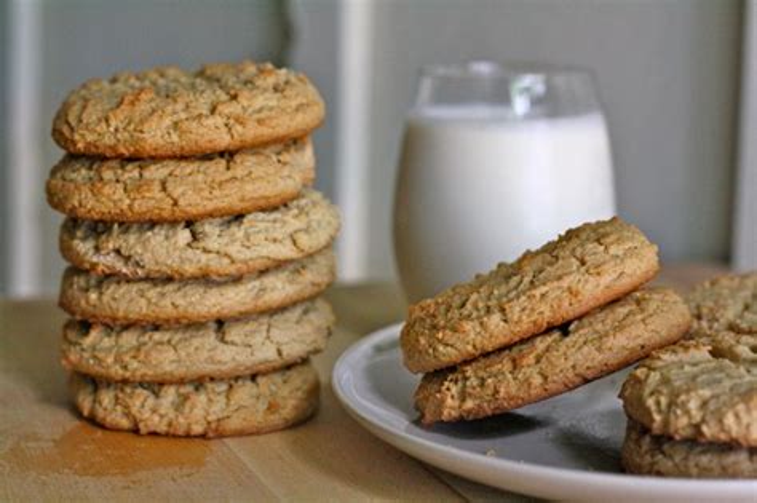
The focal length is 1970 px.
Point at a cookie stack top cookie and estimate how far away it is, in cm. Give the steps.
Location: (184, 142)
Opposite edges: (56, 165), (321, 120)
Size in pixels = √((321 − 56)² + (165 − 120)²) = 269 px
Actual size ≈ 7.7 cm
Depth = focal length × actual size ÷ size in pixels = 1970 × 7.7 ÷ 269 = 56.4 cm
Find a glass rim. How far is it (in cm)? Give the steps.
Location: (502, 69)
Opposite edges: (420, 69), (593, 72)
Size in pixels = √((593 − 420)² + (72 − 69)²) = 173 px
Actual size ≈ 6.4 cm
Depth = focal length × actual size ÷ size in pixels = 1970 × 6.4 ÷ 173 = 72.9 cm
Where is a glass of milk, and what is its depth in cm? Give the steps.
Location: (497, 170)
Opposite edges: (398, 265), (590, 77)
Size in pixels = √((590 − 398)² + (265 − 77)²) = 269 px
Actual size ≈ 9.6 cm
Depth = focal length × actual size ÷ size in pixels = 1970 × 9.6 ÷ 269 = 70.3 cm
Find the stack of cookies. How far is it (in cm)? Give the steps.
Location: (194, 248)
Opposite edges: (187, 72), (197, 433)
Size in pixels = √((197 − 187)² + (433 − 72)²) = 361 px
Actual size ≈ 10.4 cm
Depth = focal length × actual size ÷ size in pixels = 1970 × 10.4 ÷ 361 = 56.8 cm
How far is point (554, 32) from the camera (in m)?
0.95
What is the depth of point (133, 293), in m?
0.56
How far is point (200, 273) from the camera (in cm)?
56.1
